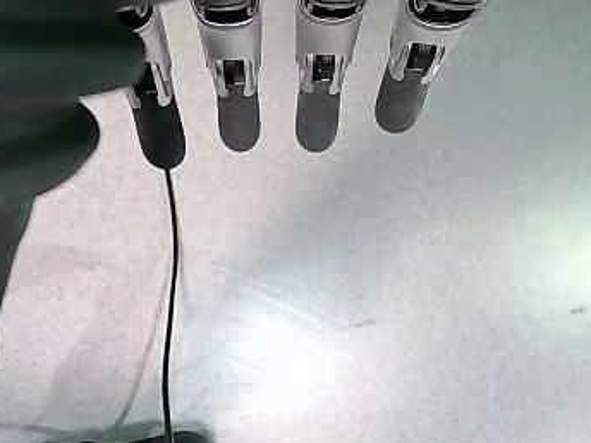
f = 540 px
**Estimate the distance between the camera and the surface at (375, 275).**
60.7 cm.

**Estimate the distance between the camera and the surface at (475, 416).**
61.1 cm.

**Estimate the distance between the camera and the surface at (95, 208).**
53.4 cm.

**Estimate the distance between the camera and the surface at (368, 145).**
63.3 cm.

